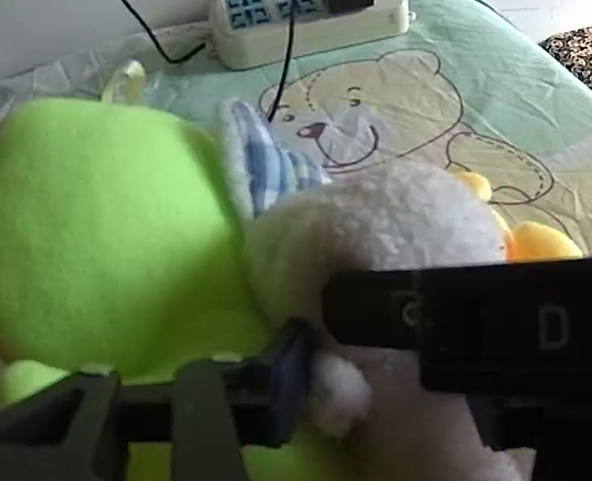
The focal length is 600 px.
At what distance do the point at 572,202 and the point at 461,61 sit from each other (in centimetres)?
16.7

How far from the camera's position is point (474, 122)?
1.306ft

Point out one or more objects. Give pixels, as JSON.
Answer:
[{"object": "white plush", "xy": [400, 214]}]

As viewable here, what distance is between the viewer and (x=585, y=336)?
7.0 cm

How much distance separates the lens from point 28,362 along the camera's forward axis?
0.491 feet

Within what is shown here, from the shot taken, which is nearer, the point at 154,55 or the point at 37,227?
the point at 37,227

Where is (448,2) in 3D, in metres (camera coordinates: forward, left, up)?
(0.516, -0.137, 0.220)

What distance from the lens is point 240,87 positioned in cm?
46.5

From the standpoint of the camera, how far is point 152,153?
186mm

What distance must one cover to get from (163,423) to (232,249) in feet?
0.293

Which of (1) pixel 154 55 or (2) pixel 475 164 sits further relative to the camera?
(1) pixel 154 55

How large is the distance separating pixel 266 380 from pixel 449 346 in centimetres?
3.6

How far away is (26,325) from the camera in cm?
15.8

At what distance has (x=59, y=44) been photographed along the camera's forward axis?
0.522 m

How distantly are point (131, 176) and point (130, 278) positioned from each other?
32 mm

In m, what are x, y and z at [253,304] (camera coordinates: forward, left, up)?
(0.175, 0.013, -0.019)

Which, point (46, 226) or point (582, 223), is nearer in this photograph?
point (46, 226)

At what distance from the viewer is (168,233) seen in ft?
0.575
